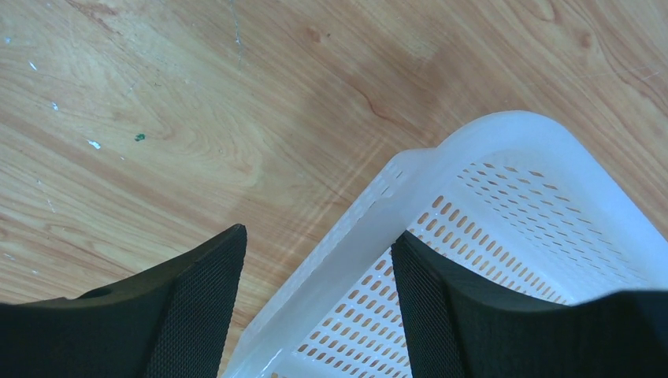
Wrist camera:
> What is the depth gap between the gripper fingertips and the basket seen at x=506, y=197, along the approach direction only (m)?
0.045 m in the pointing direction.
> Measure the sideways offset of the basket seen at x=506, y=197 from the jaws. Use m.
Roughly 0.111 m to the right.
